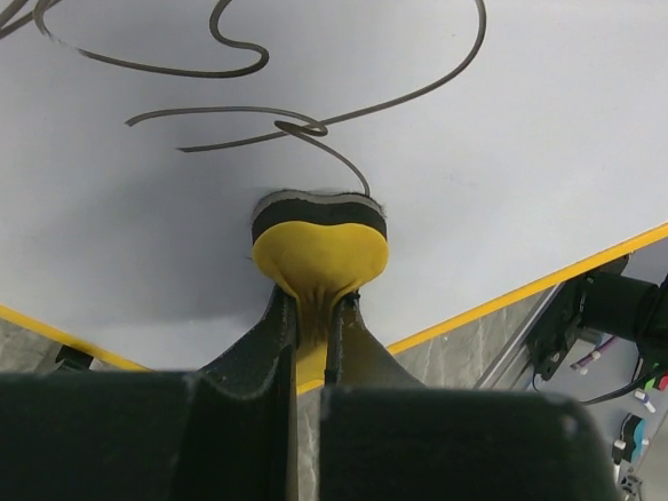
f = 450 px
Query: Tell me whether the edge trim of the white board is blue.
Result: No, the edge trim is yellow.
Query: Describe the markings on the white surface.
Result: It has dark, curving lines that loop and cross each other.
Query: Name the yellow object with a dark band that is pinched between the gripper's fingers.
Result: a whiteboard eraser
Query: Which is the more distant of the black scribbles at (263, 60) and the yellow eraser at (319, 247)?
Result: yellow eraser
